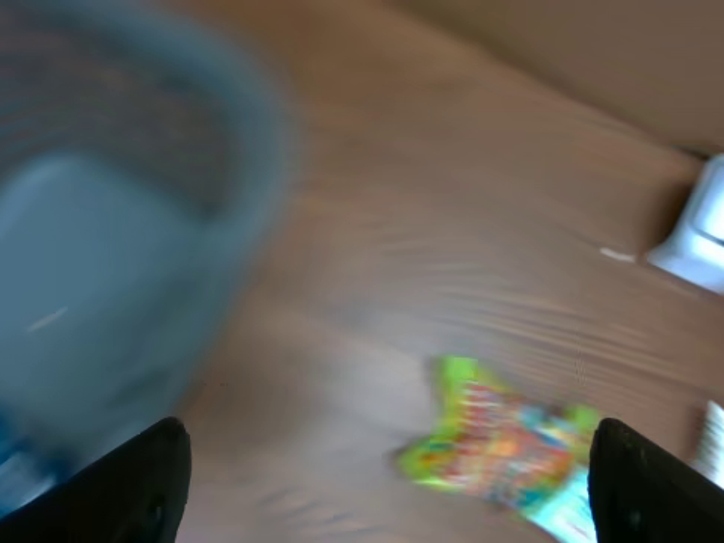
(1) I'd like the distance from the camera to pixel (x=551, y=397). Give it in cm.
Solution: 51.8 centimetres.
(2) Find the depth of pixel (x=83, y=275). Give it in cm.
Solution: 45.5 centimetres.
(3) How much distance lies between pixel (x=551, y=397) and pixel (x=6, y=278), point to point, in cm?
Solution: 54.2 centimetres.
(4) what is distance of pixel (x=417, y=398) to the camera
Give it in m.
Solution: 0.500 metres.
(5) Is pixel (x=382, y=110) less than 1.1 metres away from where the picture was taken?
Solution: Yes.
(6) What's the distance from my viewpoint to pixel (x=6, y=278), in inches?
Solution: 17.6 inches.
